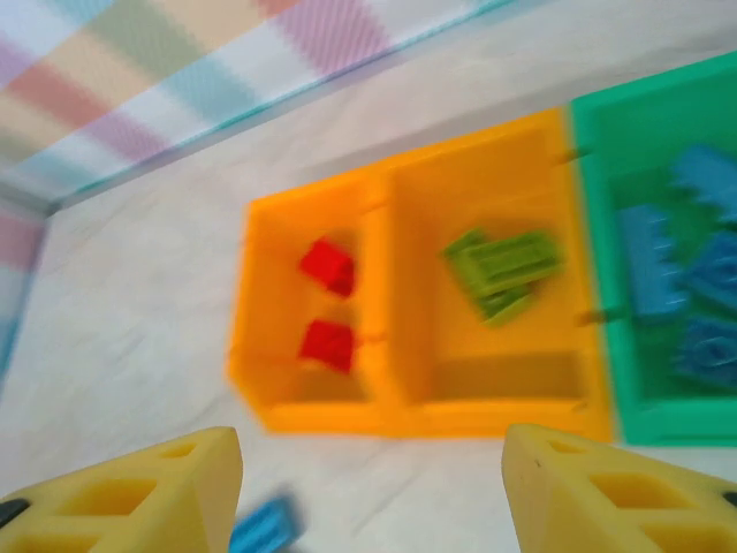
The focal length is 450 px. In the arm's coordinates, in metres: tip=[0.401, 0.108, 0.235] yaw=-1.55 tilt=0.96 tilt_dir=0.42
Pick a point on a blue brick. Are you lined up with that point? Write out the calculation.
Blue brick: at (707, 354)
Spot straight below the gripper: (550, 458)
Error right in the image ≈ 0.088 m
Error up in the image ≈ 0.047 m
Image right, in the arm's axes = (cos(yaw), sin(yaw)) = (cos(-1.55), sin(-1.55)) = (0.021, -1.000)
Image up, in the arm's axes = (-sin(yaw), cos(yaw)) = (1.000, 0.021)
Move = error right · image right + error up · image up = 0.088 · (0.021, -1.000) + 0.047 · (1.000, 0.021) = (0.049, -0.087) m
Target = tip + move = (0.401, 0.108) + (0.049, -0.087) = (0.450, 0.021) m
Length of the move = √(0.049² + (-0.087)²) = 0.100 m
Lined up (within 0.02 m)? 0.100 ≥ 0.02, so no
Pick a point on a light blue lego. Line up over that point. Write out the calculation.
Light blue lego: at (653, 275)
Spot straight below the gripper: (550, 458)
Error right in the image ≈ 0.074 m
Error up in the image ≈ 0.090 m
Image right, in the arm's axes = (cos(yaw), sin(yaw)) = (cos(-1.55), sin(-1.55)) = (0.021, -1.000)
Image up, in the arm's axes = (-sin(yaw), cos(yaw)) = (1.000, 0.021)
Move = error right · image right + error up · image up = 0.074 · (0.021, -1.000) + 0.090 · (1.000, 0.021) = (0.092, -0.072) m
Target = tip + move = (0.401, 0.108) + (0.092, -0.072) = (0.493, 0.036) m
Length of the move = √(0.092² + (-0.072)²) = 0.117 m
Already lined up (within 0.02 m)? 0.117 ≥ 0.02, so no
